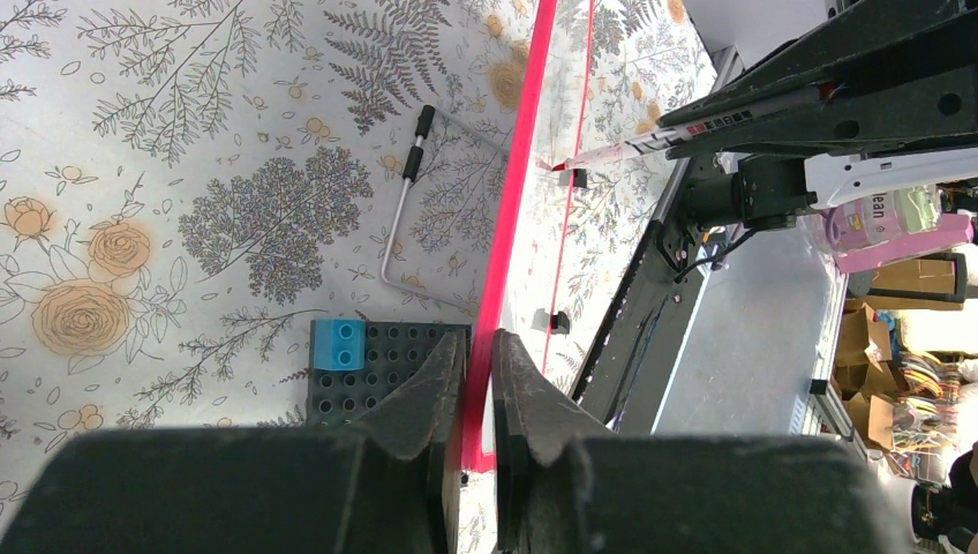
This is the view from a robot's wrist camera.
Would a person carrying the marker near column 656, row 141 over to the blue block near column 337, row 341 have to move it toward the right or the left side of the photo? -> left
In the photo, compared with the blue block near column 337, row 341, is the marker near column 656, row 141 down or up? -> up
Would a 14 cm advance of the gripper push its fingertips past the spot where they're even with the blue block near column 337, row 341? Return a boolean. -> true
